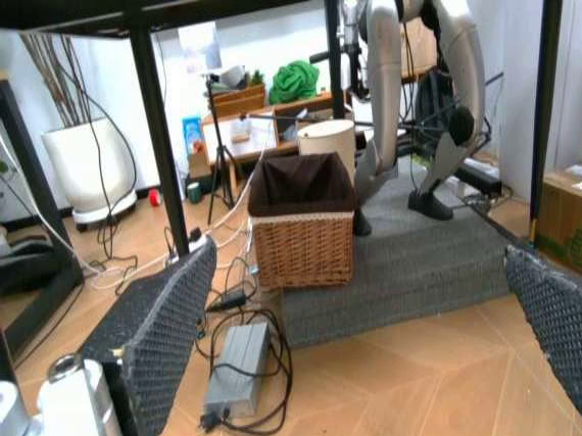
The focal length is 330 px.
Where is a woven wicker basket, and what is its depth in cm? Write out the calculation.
Position in the image: (302, 249)
Endpoints: (256, 252), (351, 248)
Span in pixels = √((351 − 256)² + (252 − 248)²) = 95 px
True span ≈ 29.0 cm
Depth = focal length × true span ÷ span in pixels = 330 × 29.0 ÷ 95 = 100.7 cm
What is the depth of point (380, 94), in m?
1.012
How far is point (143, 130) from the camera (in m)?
2.433
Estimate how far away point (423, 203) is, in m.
1.342
